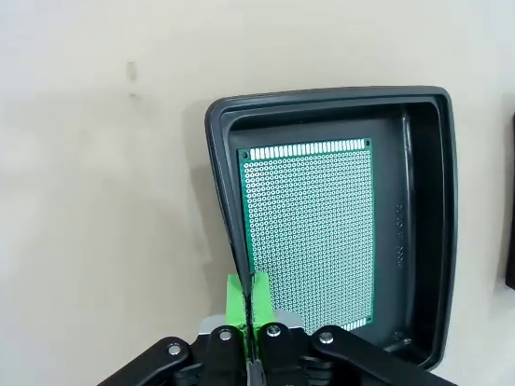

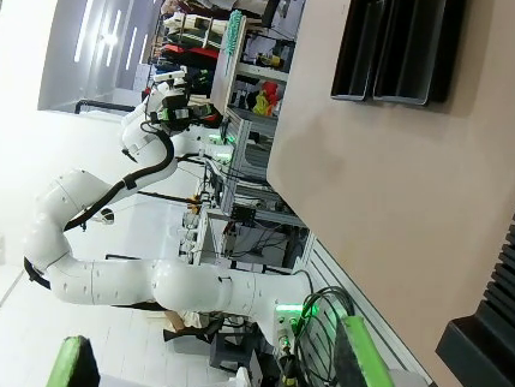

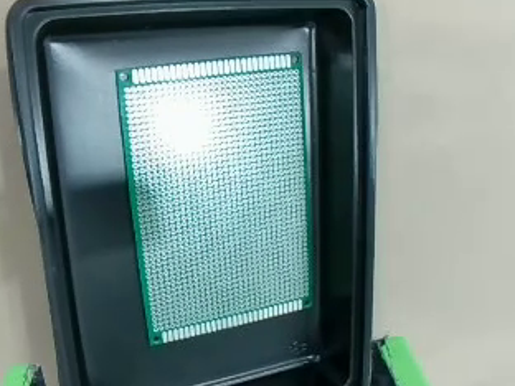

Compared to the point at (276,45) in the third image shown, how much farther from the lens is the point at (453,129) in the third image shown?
Just about 2.0 inches.
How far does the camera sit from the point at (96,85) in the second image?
Roughly 225.5 inches.
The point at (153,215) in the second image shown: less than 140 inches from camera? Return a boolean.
true
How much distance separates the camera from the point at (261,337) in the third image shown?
10.8 inches from the camera.
